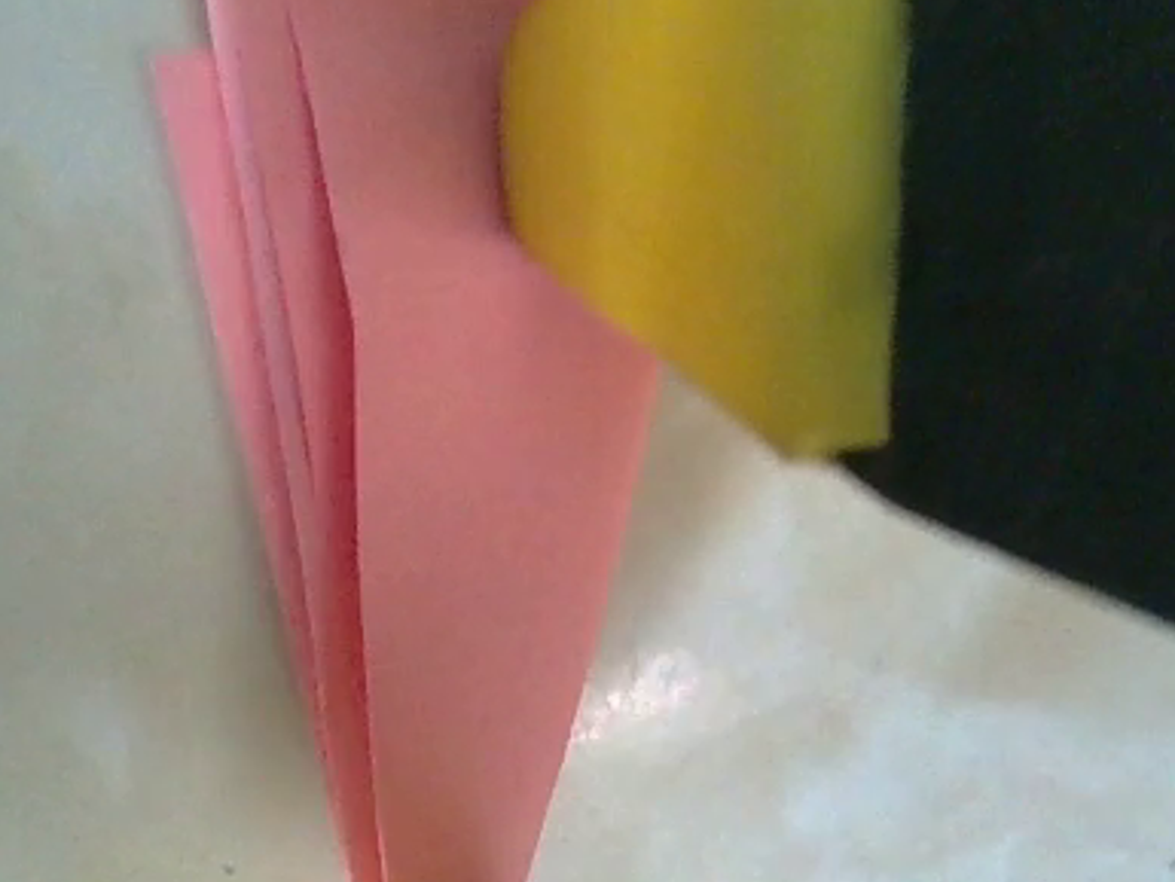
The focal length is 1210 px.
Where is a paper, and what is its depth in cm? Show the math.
Position in the image: (437, 416)
Endpoints: (220, 342), (655, 373)
Size in pixels = √((655 - 220)² + (373 - 342)²) = 436 px
True size ≈ 3.3 cm
Depth = focal length · true size / size in pixels = 1210 · 3.3 / 436 = 9.2 cm
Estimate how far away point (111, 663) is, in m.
0.082
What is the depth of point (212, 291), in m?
0.079
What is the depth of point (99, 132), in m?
0.075
